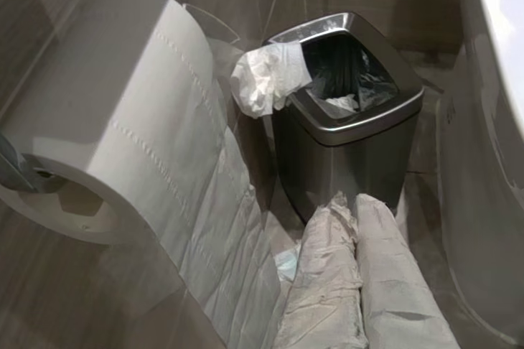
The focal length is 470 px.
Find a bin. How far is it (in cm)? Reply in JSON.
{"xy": [341, 148], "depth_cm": 64.5}
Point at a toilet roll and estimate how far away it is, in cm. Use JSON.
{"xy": [118, 112], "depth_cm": 18.3}
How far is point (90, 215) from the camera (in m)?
0.207
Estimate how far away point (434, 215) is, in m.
0.893
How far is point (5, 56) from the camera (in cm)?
24.1
